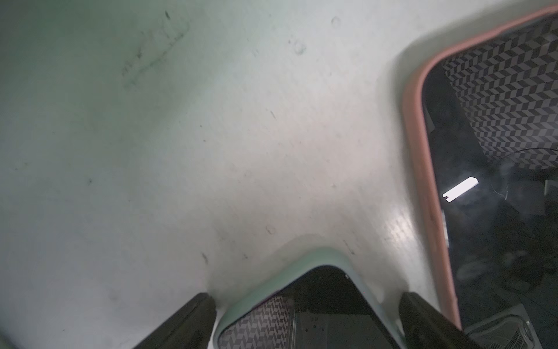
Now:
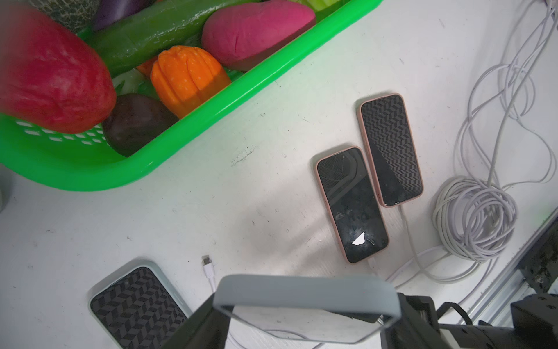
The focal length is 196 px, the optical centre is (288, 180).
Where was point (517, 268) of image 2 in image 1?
out of view
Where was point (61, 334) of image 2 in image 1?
out of view
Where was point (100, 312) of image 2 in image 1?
out of view
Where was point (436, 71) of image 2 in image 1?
out of view
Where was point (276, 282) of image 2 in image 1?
moved
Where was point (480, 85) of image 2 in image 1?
out of view
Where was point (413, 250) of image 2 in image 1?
out of view
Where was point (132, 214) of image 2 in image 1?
out of view
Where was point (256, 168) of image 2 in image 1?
[238, 126]
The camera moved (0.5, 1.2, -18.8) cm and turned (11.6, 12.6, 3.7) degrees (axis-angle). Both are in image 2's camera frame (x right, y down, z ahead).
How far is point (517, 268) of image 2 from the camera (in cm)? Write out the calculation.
In image 1: out of view, so can't triangulate
Estimated depth ≈ 33.8 cm
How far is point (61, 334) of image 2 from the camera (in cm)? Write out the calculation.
In image 1: out of view, so can't triangulate
Estimated depth ≈ 22.0 cm
